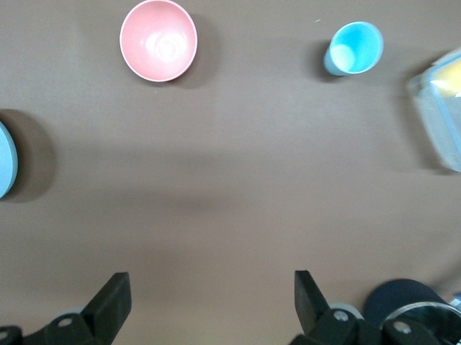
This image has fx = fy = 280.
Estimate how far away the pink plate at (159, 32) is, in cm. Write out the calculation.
Real size ≈ 13.5 cm
Edge pixels: (119, 40), (197, 40)
Size in pixels = 197 - 119 = 78 px
Distance from the camera = focal length * real size / size in pixels = 280 * 13.5 / 78 = 48.5 cm
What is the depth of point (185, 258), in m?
0.599
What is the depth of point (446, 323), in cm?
50.2
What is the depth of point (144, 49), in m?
0.510
